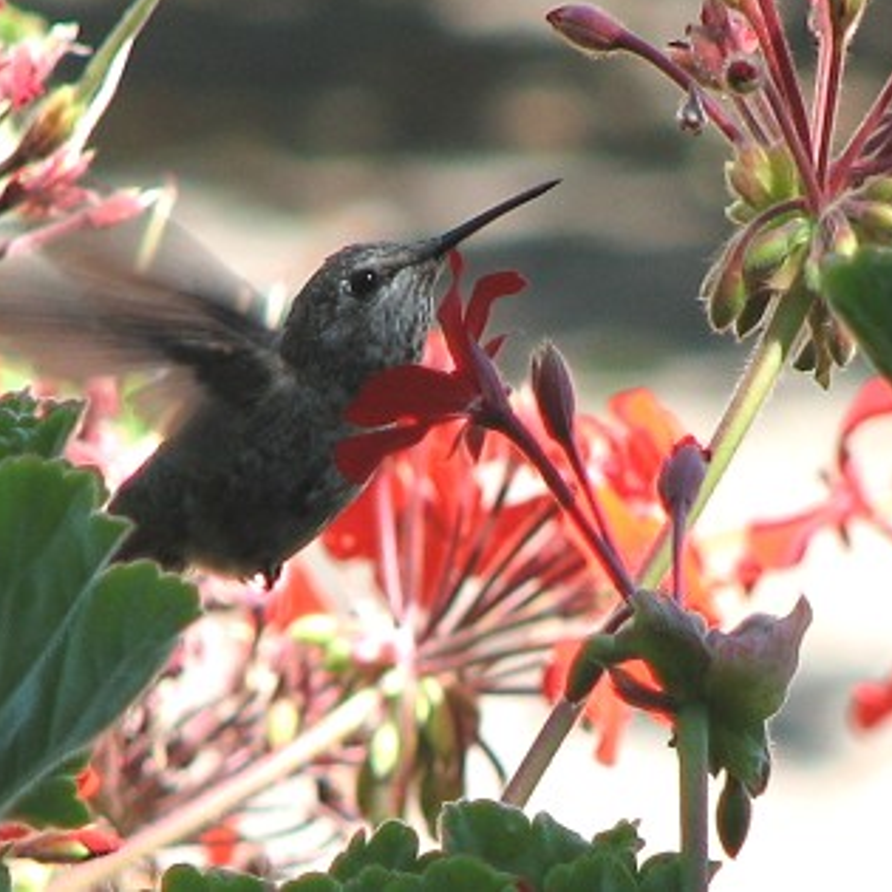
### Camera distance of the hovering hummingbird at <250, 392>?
79 cm

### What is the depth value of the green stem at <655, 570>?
59 cm

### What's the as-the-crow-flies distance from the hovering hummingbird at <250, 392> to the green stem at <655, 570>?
21 cm

